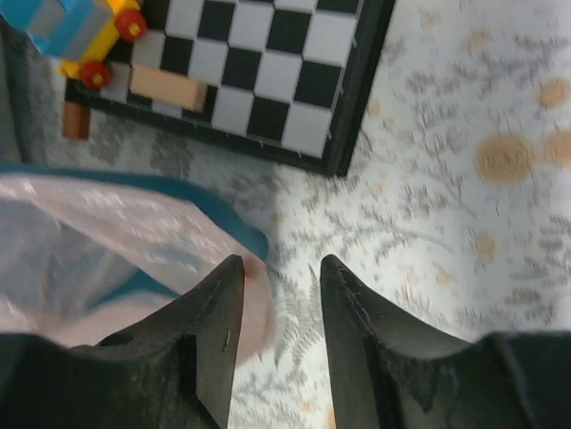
Do I correct left or right to get aligned with the wooden block at (155, 83)? Answer in a sentence.
Answer:
Measured against the claw, the wooden block at (155, 83) lies left.
How far ahead, along the approach direction, is the chessboard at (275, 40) from the gripper fingers? Measure in millimetres. Answer in a sentence.
Answer:
The axial distance from the jaws to the chessboard is 238 mm.
Work out how far left or right the chessboard is from the claw. Measure in millimetres. Answer in a sentence.
Answer:
To be in line with the chessboard, the fingertips should slide 6 mm left.
How much further along its pointing direction must the tool tip go to reach the level of the wooden block at (155, 83)? Measure in millimetres. Answer in a sentence.
Answer:
In the pointing direction, the distance still to close between the jaws and the wooden block at (155, 83) is 243 mm.
